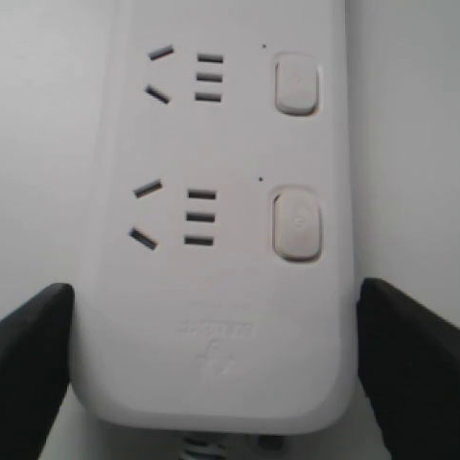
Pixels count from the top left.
In the robot's wrist image, does the tool tip move up or down to aim at the power strip at pixel column 214, row 239? -> up
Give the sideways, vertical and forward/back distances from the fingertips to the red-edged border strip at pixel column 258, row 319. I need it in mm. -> not found
